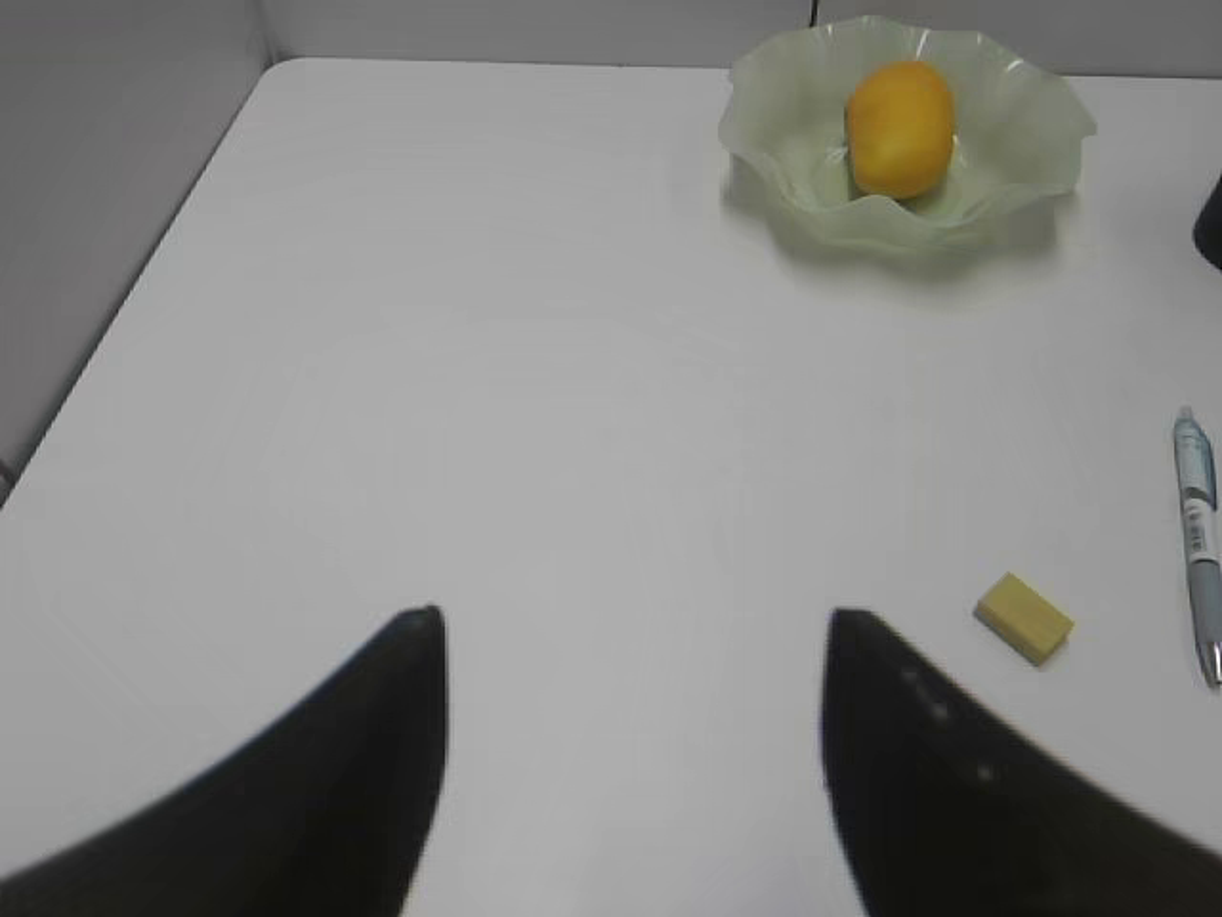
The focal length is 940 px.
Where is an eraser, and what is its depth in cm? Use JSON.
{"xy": [1020, 616], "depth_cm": 38.0}
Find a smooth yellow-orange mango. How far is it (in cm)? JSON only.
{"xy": [902, 109], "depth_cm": 55.3}
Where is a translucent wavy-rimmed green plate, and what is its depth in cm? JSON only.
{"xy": [1024, 125], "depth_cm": 57.4}
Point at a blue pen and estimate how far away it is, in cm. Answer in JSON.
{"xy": [1194, 453], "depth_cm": 43.7}
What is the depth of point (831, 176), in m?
0.594
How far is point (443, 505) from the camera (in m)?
0.432
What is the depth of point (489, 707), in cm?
36.8
